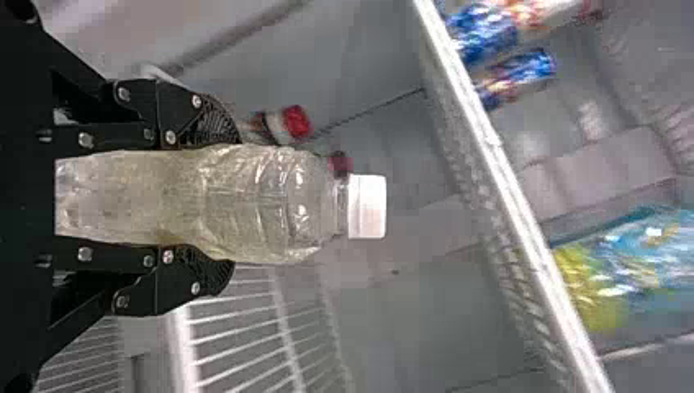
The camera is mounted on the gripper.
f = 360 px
- The bottle at (x=261, y=200) is how far from the camera?
A. 145mm
B. 91mm
C. 58mm
- A
- please estimate depth for the spot at (x=216, y=18)
A. 365mm
B. 127mm
C. 216mm
D. 618mm
- A
- Pick the nearer of the spot at (x=349, y=121) and the spot at (x=356, y=72).
A. the spot at (x=349, y=121)
B. the spot at (x=356, y=72)
- B
- the depth at the spot at (x=383, y=118)?
A. 1930mm
B. 660mm
C. 1350mm
D. 944mm
- B
- Quick one: depth of the spot at (x=419, y=275)?
A. 273mm
B. 1261mm
C. 2710mm
D. 586mm
- D
